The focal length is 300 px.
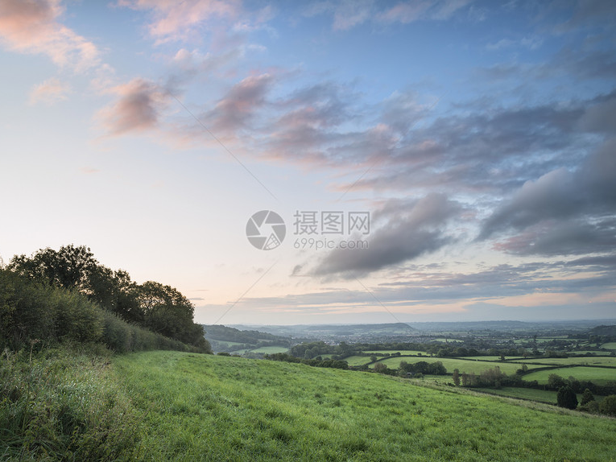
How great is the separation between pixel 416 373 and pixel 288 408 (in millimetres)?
50205

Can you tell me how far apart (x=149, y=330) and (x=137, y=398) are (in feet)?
144

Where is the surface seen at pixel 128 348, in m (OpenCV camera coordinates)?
(-17.61, 11.56, 29.31)

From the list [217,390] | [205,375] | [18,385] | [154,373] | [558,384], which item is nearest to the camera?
[18,385]

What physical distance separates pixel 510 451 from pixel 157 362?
71.9ft

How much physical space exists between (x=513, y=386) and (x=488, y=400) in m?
31.3

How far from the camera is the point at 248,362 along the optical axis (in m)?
27.4

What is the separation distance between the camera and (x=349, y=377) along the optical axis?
25073mm

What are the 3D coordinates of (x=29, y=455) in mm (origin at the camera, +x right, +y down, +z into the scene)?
(-4334, 3512, 4646)

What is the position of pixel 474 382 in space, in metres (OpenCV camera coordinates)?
(24.68, 22.61, 44.26)

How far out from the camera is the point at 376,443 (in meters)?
8.86

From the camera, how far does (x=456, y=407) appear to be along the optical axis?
50.4 feet

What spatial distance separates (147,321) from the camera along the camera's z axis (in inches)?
2177

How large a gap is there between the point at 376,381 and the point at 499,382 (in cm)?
3079

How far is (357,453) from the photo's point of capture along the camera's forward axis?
8045mm

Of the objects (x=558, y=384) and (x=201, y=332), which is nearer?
(x=558, y=384)

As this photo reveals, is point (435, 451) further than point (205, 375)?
No

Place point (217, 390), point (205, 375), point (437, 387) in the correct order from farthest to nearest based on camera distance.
point (437, 387), point (205, 375), point (217, 390)

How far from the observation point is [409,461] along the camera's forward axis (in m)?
8.07

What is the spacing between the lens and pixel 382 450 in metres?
8.53

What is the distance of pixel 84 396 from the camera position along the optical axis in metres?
6.64

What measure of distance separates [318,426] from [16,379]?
26.1 feet

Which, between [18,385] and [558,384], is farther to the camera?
[558,384]
